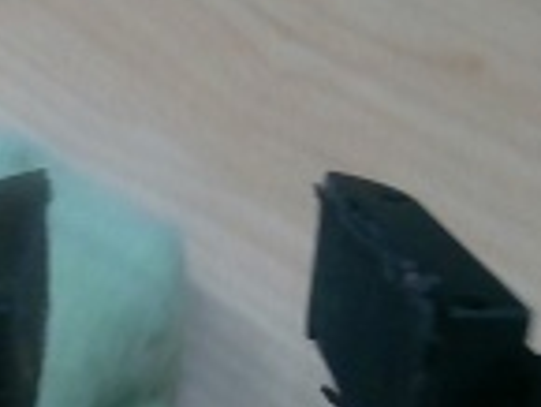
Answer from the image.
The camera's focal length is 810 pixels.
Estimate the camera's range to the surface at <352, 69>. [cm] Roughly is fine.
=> Roughly 27 cm from the viewpoint.
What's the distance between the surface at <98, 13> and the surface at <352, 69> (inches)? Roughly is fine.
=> Somewhere around 3 in.
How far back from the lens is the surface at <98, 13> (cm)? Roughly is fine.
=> Around 27 cm.
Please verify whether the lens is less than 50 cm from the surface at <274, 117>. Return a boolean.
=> true
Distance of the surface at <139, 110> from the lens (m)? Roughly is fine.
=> 0.24 m from the camera.
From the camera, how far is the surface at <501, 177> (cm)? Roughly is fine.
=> 25 cm, roughly.
